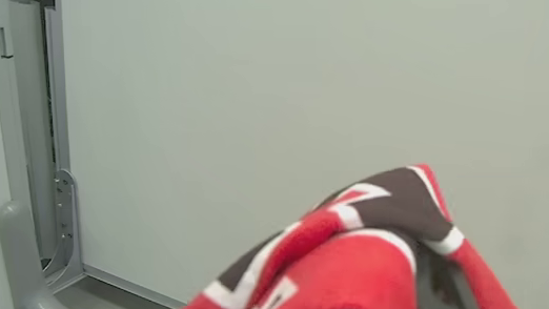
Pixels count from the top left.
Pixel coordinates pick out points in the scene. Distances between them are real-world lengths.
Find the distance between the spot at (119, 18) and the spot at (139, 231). 31.3 cm.
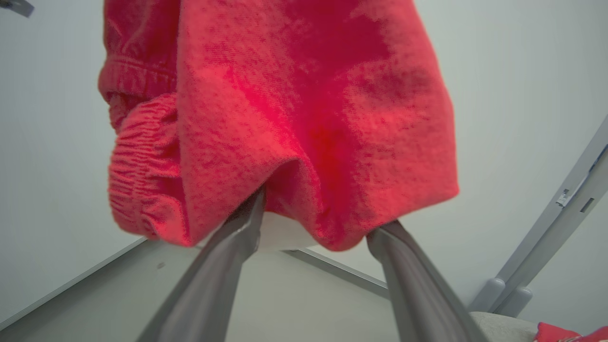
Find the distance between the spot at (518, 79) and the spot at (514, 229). 33.7 cm.
